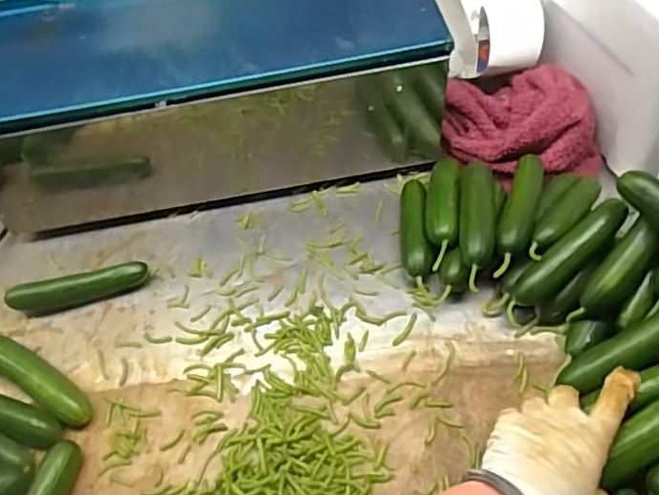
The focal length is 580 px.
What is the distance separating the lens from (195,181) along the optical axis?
674mm

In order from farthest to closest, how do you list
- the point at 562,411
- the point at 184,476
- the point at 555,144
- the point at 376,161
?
the point at 376,161
the point at 555,144
the point at 184,476
the point at 562,411

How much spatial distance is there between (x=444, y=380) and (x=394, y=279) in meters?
0.116

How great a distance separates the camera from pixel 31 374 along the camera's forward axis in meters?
0.518

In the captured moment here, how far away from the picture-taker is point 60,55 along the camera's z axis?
1.914 ft

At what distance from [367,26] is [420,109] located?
0.121m

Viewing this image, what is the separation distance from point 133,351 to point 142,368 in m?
0.024

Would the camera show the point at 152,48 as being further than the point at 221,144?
No

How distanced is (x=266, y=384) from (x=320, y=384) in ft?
0.164

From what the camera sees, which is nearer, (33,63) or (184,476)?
(184,476)

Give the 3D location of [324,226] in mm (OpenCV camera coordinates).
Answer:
(-6, -22, 637)

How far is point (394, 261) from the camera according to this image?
0.605 metres

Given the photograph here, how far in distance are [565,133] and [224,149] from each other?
0.382m

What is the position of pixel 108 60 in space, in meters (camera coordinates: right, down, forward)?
(-0.220, -0.185, 0.578)

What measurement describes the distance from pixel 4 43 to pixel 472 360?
0.571 meters

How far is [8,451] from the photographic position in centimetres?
48.6

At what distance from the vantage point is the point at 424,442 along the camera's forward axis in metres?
0.495

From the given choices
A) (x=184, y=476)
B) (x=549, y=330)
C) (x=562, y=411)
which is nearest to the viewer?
(x=562, y=411)

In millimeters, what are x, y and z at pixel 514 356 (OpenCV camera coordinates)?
(168, 99, 534)

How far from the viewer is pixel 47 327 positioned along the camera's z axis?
59.2 centimetres

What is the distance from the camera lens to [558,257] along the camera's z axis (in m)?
0.518

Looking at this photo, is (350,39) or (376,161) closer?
(350,39)

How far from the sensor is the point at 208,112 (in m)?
0.767
